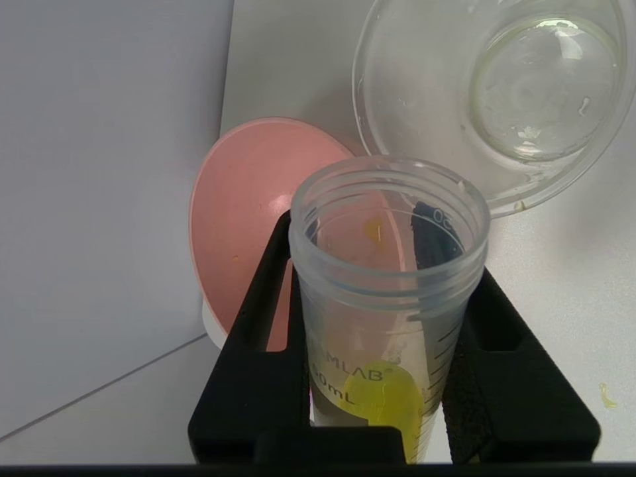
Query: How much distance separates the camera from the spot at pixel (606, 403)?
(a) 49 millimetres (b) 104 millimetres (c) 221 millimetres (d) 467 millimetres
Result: c
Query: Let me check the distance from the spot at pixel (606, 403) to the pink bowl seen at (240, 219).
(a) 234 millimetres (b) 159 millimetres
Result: a
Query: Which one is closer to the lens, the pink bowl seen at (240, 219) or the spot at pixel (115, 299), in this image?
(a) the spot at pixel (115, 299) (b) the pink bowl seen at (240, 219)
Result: b
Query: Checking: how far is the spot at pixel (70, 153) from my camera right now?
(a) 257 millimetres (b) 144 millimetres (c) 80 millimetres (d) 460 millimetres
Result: a
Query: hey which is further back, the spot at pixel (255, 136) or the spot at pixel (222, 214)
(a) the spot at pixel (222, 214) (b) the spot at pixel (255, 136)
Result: a
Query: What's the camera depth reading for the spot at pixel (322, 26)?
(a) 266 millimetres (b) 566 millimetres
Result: a
